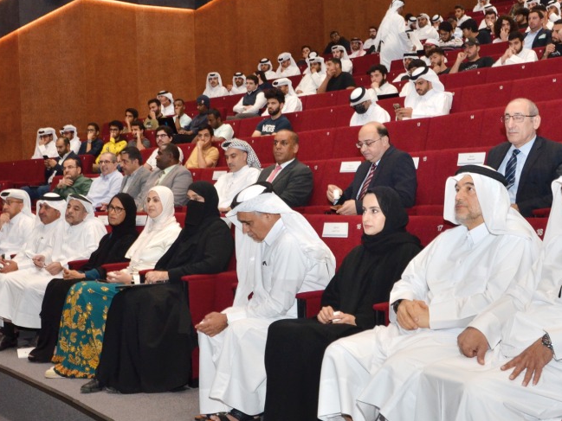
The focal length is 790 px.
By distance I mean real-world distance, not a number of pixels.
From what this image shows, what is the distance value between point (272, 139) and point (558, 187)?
12.2 feet

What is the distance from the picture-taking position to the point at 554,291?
2.31m

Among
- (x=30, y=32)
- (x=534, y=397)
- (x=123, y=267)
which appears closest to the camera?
(x=534, y=397)

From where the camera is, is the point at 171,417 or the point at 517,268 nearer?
the point at 517,268

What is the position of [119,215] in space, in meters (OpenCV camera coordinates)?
(-0.94, 0.03, 4.58)

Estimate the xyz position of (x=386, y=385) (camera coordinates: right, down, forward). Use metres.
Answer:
(0.31, 0.52, 2.33)

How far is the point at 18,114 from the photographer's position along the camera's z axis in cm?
1043

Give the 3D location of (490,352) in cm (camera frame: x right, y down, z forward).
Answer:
(61, 41, 229)

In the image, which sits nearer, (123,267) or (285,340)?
(285,340)

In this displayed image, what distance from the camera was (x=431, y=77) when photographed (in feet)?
18.9

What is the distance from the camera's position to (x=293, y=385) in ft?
8.61

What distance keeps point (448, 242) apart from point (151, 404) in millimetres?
1518

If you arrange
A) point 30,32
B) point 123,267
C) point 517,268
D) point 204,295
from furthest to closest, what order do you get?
point 30,32, point 123,267, point 204,295, point 517,268

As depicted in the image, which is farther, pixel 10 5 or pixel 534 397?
pixel 10 5

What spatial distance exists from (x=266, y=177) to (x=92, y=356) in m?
1.75

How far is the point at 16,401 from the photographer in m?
3.86

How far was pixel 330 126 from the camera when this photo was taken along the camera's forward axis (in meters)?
6.55

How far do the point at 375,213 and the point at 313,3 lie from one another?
9806 millimetres

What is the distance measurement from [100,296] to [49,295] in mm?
522

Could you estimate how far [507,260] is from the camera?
2475 millimetres

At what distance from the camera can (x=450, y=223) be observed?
10.1ft

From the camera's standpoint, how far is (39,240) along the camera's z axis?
5.32 meters

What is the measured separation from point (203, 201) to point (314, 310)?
1156mm
